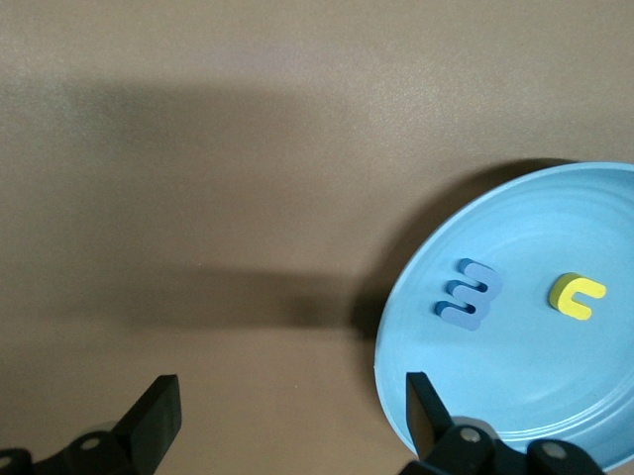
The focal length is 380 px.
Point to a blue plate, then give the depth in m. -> (416, 328), 0.22 m
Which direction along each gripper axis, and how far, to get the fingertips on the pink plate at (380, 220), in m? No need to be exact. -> Not in the image.
